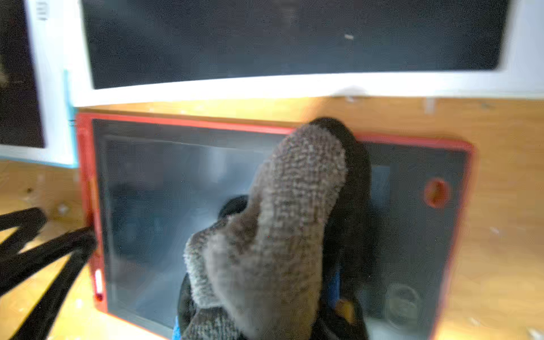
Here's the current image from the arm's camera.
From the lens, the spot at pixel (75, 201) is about 0.14 m away.
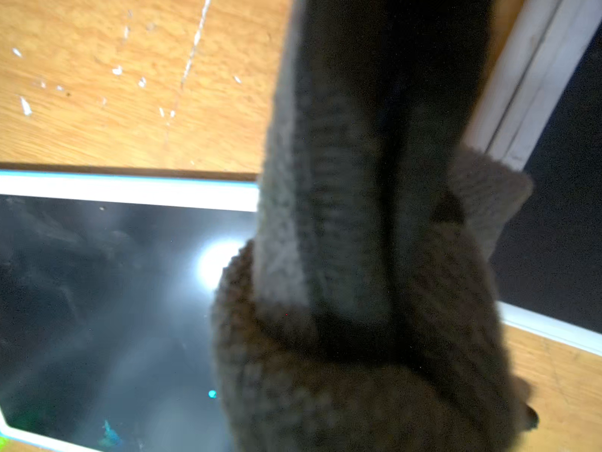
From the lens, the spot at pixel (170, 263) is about 0.12 m away.
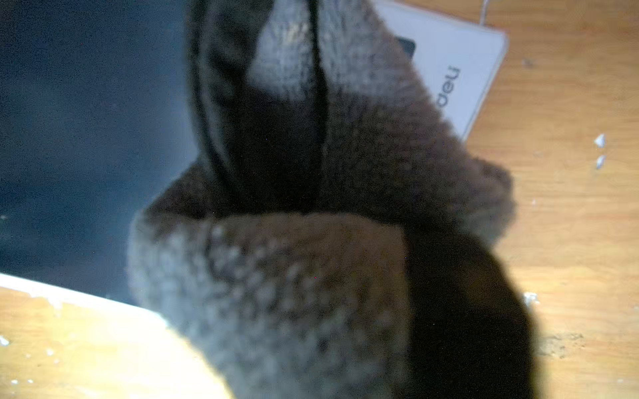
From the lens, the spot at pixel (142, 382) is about 0.14 m away.
